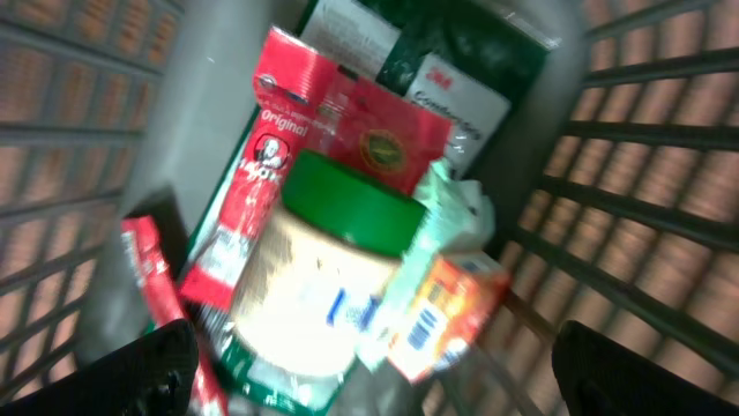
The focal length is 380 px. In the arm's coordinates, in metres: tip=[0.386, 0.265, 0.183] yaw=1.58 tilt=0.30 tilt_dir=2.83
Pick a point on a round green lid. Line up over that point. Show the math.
Round green lid: pixel (358, 209)
Where the gripper would land: (354, 260)
Gap right in the image ≈ 0.002 m
Gap up in the image ≈ 0.022 m
Image right, in the arm's axes = (cos(yaw), sin(yaw)) = (cos(1.58), sin(1.58)) = (-0.009, 1.000)
Image up, in the arm's axes = (-sin(yaw), cos(yaw)) = (-1.000, -0.009)
Move = gap right × image right + gap up × image up = 0.002 × (-0.009, 1.000) + 0.022 × (-1.000, -0.009) = (-0.022, 0.002) m
Goal = tip + move = (0.386, 0.265) + (-0.022, 0.002) = (0.364, 0.267) m
Distance to move = √((-0.022)² + 0.002²) = 0.022 m
Lined up already (within 0.02 m)? 0.022 ≥ 0.02, so no
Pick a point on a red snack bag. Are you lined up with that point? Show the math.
Red snack bag: pixel (140, 235)
Where the gripper would land: (354, 260)
Gap right in the image ≈ -0.124 m
Gap up in the image ≈ -0.006 m (measured parallel to the ground, though from here the point appears above the landing spot)
Image right, in the arm's axes = (cos(yaw), sin(yaw)) = (cos(1.58), sin(1.58)) = (-0.009, 1.000)
Image up, in the arm's axes = (-sin(yaw), cos(yaw)) = (-1.000, -0.009)
Move = gap right × image right + gap up × image up = -0.124 × (-0.009, 1.000) + (-0.006) × (-1.000, -0.009) = (0.007, -0.124) m
Goal = tip + move = (0.386, 0.265) + (0.007, -0.124) = (0.393, 0.141) m
Distance to move = √(0.007² + (-0.124)²) = 0.124 m
Lined up (within 0.02 m)? 0.124 ≥ 0.02, so no
